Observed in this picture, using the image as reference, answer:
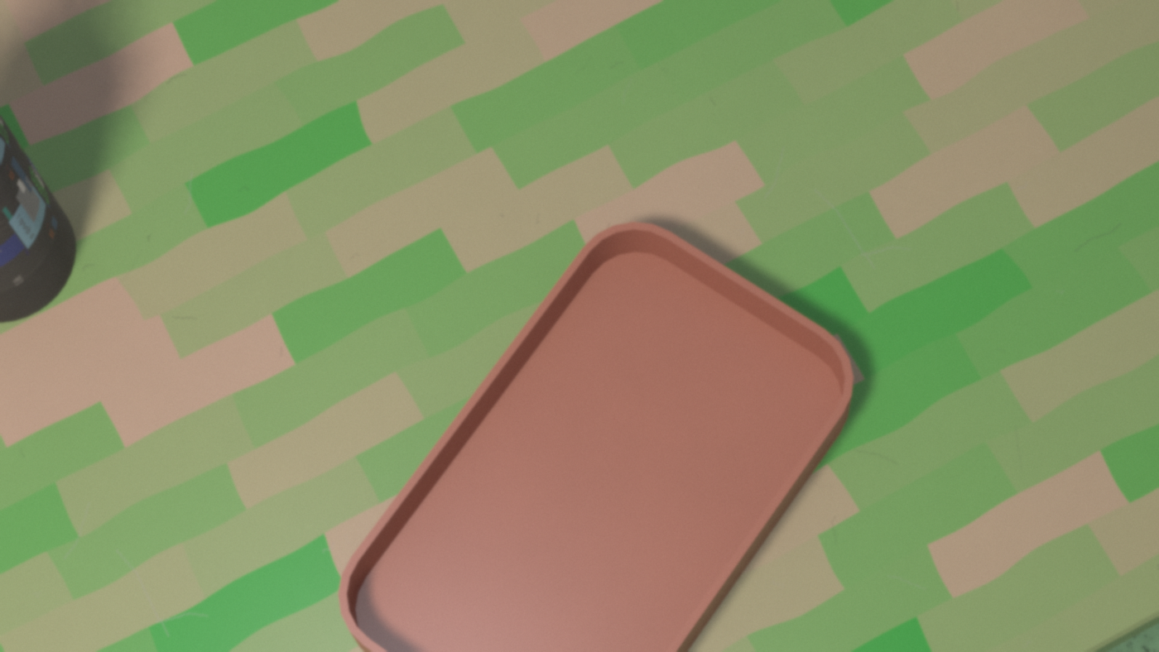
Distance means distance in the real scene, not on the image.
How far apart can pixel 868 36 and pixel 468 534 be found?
34.1 cm

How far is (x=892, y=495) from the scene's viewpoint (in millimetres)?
1225

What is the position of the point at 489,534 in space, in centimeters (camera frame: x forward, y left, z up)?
(122.6, 4.4, -10.3)

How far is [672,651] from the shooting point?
3.838 feet

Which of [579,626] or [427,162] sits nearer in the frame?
[579,626]

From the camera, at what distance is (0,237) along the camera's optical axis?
119.7 centimetres

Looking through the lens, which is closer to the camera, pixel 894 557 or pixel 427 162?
pixel 894 557

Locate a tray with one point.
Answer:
[607,465]

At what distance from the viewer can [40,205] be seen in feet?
4.021

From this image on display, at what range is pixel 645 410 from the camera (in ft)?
4.080

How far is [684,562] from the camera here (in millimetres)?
1216

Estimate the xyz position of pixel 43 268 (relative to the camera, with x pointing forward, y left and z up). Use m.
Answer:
(1.253, 0.271, 0.029)

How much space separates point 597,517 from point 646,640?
0.218ft

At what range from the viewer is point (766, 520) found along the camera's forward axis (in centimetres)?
118.9

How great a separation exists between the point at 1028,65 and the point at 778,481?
0.264 meters

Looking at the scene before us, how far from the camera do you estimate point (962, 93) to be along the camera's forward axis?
1296mm

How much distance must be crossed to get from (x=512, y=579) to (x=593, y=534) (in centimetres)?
4.6
